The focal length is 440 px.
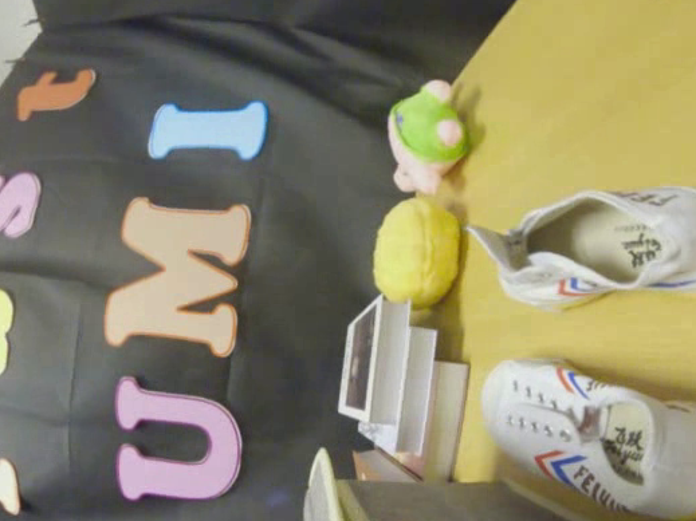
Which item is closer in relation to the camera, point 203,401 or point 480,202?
point 480,202

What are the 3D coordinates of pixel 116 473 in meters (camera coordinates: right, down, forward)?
(-0.562, 0.542, 0.818)

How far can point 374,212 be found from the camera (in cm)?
97.6

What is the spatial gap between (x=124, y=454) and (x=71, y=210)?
27.54 inches

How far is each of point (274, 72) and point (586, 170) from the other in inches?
36.16

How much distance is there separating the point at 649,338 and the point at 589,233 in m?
0.087

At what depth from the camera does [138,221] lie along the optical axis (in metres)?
0.954

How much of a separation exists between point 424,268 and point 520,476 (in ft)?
1.031

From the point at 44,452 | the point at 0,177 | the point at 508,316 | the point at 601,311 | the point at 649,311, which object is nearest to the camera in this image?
the point at 649,311

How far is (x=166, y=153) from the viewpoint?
99.4cm

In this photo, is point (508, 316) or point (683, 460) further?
point (508, 316)

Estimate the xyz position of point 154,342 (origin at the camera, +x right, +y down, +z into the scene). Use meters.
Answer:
(-0.433, 0.190, 0.902)

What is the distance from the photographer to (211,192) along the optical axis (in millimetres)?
984

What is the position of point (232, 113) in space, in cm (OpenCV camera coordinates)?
(-27.6, -43.4, 101.6)

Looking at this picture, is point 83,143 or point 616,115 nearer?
point 616,115

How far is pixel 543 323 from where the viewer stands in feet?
1.212

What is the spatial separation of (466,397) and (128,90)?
1.184m

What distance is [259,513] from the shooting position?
0.827 m

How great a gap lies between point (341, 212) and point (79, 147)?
72.9 cm

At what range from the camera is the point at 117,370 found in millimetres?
879

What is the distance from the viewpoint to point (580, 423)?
8.18 inches

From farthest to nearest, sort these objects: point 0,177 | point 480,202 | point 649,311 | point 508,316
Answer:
1. point 0,177
2. point 480,202
3. point 508,316
4. point 649,311

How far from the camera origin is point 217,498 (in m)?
0.830
